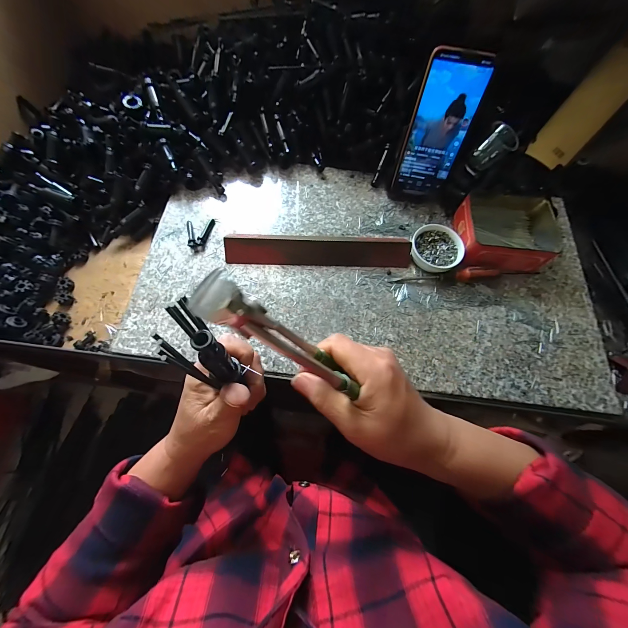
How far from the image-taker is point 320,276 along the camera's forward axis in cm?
39.9

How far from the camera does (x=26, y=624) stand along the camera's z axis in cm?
21.4

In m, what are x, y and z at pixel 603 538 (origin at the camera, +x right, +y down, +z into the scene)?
(0.210, 0.162, 0.204)

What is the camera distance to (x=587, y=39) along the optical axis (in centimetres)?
44.1

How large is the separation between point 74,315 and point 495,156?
0.66m

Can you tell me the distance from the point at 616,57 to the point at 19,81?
93.1 centimetres

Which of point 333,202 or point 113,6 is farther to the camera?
point 113,6

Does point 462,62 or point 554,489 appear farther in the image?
point 462,62

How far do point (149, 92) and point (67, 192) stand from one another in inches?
7.71

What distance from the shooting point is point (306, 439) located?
499 mm

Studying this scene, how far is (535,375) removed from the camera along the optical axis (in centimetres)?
36.2

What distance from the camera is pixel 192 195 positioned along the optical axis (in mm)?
444

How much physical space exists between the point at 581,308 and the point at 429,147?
318mm

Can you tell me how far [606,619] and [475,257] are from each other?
346 millimetres

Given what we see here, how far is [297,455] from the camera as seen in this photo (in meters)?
0.49

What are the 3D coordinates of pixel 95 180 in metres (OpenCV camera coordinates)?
(-0.320, -0.195, 0.412)

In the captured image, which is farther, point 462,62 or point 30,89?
point 30,89

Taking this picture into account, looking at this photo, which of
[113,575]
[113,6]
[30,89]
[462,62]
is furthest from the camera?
[113,6]

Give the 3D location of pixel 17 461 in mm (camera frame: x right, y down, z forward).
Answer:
(-1064, 531, 1011)

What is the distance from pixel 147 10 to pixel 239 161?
0.43m

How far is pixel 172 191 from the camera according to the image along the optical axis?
43.9 cm

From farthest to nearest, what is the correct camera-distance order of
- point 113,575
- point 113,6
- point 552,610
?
point 113,6, point 113,575, point 552,610

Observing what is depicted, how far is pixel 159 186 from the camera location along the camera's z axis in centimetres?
43.0
